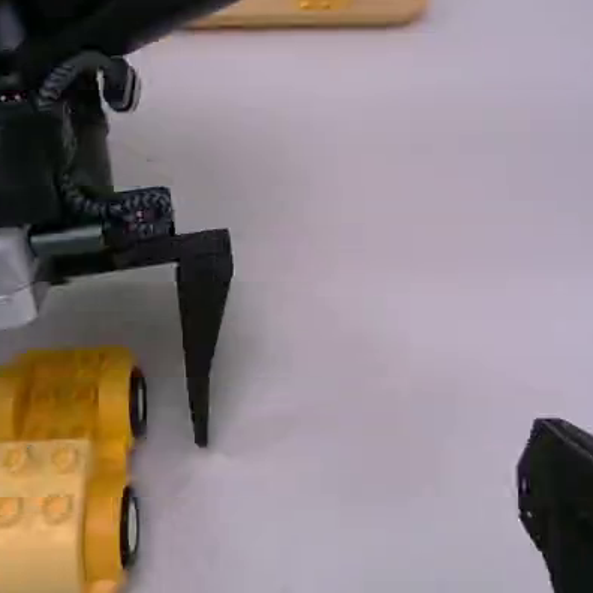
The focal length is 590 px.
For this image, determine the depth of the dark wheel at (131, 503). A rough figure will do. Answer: 21 cm
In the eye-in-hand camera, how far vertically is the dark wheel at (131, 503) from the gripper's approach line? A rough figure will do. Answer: 11 cm down
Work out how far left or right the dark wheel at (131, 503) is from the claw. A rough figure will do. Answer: 4 cm to the left
